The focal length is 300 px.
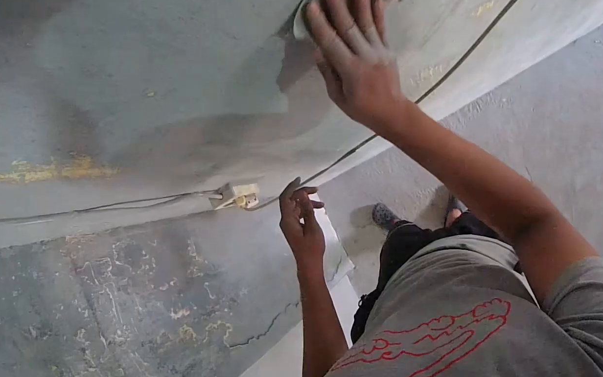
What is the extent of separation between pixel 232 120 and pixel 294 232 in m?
0.203

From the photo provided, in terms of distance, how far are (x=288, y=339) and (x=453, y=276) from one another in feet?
2.292

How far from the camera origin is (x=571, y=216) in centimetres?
101.1

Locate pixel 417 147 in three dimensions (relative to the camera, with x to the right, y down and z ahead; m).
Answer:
(0.133, -0.046, 0.326)

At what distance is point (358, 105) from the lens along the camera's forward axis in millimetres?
311

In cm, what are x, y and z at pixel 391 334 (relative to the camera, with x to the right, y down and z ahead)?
(10.2, 18.1, 32.5)

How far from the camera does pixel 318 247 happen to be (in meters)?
0.492

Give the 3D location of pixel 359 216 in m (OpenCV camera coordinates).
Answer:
(0.294, 0.145, 1.517)

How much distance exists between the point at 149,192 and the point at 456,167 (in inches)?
20.44

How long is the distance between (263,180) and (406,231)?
43.0 centimetres

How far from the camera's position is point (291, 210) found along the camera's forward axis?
0.496 m

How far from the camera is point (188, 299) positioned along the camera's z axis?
0.723 meters

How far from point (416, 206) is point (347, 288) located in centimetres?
53.2

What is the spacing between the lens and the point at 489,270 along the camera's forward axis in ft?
1.158

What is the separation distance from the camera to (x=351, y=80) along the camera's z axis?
0.944ft

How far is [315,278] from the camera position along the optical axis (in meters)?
0.491

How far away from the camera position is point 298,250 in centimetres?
49.9
